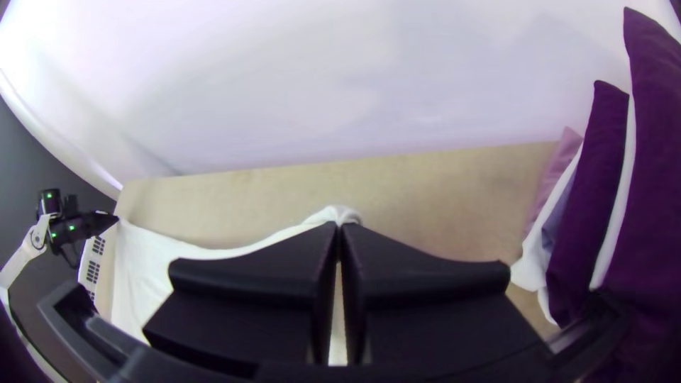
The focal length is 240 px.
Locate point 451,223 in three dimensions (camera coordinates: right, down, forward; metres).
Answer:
(0.093, 0.051, 0.186)

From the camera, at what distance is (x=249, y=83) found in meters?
0.296

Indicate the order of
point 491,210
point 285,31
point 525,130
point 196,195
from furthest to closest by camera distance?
point 196,195 > point 525,130 > point 285,31 > point 491,210

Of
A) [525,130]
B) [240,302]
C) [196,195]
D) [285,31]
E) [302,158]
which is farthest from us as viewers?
[302,158]

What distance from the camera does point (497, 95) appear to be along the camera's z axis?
0.797ft

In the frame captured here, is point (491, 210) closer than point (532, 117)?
Yes

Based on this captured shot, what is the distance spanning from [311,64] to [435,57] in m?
0.138

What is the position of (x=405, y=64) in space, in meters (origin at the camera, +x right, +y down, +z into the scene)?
(0.069, -0.106, 0.243)

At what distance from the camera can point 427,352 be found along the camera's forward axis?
27mm

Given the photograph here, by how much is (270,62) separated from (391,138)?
0.193 meters

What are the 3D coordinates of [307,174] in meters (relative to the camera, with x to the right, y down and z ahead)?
(-0.038, 0.013, 0.272)

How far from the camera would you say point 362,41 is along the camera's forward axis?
0.750ft

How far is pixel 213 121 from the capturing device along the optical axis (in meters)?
0.373

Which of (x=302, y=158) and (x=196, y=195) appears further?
(x=302, y=158)

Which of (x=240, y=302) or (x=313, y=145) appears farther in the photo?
(x=313, y=145)

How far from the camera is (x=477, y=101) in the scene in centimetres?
25.9

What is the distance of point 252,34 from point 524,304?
0.366 meters

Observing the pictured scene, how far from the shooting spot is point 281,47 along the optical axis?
0.246m

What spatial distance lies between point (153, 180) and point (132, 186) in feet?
0.524

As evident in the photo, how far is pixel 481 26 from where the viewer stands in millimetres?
183

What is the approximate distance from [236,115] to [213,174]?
9.8 centimetres

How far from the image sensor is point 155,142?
46.5 cm
